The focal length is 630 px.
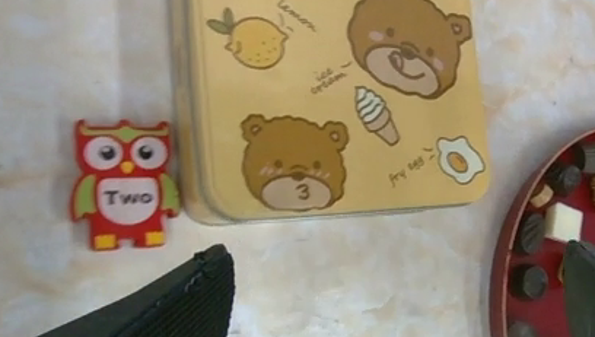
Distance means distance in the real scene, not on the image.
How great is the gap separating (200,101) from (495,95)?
9.88 inches

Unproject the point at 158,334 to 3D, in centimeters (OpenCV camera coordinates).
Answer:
(-2.2, 2.7, 10.6)

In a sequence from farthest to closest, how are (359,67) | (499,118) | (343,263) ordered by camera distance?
(499,118)
(343,263)
(359,67)

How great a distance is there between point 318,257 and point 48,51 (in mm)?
195

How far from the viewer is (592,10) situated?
1.744ft

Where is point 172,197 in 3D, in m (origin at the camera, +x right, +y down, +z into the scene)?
(-0.067, 0.016, 0.364)

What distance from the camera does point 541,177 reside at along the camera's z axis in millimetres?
478

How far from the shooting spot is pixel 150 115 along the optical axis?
1.259ft

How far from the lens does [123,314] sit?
10.5cm

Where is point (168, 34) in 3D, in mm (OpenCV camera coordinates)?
(-75, -80, 395)

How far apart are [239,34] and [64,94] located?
10.4 centimetres

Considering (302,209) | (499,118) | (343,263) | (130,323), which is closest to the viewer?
(130,323)

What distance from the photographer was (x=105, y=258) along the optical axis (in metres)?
0.364

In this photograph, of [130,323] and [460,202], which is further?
[460,202]

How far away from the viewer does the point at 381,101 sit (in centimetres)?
36.9

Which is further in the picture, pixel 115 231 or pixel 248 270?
pixel 248 270

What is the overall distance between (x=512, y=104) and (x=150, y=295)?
0.424m

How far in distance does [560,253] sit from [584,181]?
0.067m

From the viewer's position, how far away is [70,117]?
0.369 m

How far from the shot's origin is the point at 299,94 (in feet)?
1.148

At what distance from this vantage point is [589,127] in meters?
0.510

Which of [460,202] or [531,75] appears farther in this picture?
[531,75]

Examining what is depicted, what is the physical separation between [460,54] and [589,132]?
15.5cm
